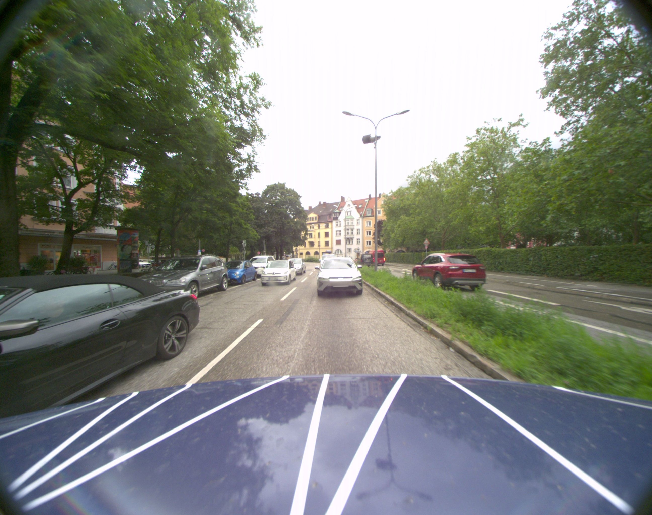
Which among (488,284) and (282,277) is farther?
(282,277)

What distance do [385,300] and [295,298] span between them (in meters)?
3.63

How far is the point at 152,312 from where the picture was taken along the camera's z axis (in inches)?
133

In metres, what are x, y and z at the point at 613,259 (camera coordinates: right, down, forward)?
(13.43, -0.03, 10.75)

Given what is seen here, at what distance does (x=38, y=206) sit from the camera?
1520 centimetres

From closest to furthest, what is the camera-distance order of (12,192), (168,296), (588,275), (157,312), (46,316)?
1. (46,316)
2. (157,312)
3. (168,296)
4. (12,192)
5. (588,275)

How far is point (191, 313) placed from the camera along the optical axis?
4119 millimetres

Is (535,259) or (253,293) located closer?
(253,293)

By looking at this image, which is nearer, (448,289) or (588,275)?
(448,289)

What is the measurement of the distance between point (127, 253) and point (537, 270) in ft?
99.2

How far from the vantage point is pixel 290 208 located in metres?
44.9

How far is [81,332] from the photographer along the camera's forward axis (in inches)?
101

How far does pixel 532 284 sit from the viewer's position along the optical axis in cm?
1263

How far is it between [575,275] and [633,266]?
2.42m

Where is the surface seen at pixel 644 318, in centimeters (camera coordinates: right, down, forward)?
(864, 158, 623)

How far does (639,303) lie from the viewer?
7.51m

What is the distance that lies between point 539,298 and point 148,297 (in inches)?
492

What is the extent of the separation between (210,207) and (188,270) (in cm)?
1163

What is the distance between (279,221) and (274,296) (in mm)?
34113

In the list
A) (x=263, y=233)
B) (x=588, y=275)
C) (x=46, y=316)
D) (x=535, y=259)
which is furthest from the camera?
(x=263, y=233)

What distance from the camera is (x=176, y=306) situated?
3866 mm

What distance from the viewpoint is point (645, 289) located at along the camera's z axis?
9691mm

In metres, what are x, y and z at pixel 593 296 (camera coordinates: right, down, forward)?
(10.31, 1.42, 8.87)
